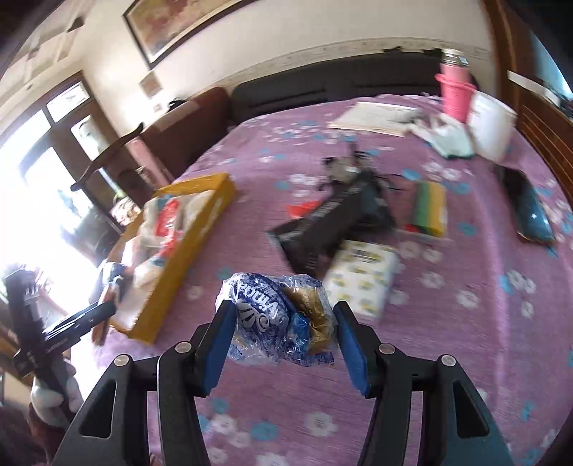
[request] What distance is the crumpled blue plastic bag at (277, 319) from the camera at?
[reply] about 0.102 m
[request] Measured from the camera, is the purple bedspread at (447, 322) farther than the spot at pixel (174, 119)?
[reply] nope
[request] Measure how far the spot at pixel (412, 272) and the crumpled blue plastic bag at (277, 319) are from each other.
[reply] about 0.157 m
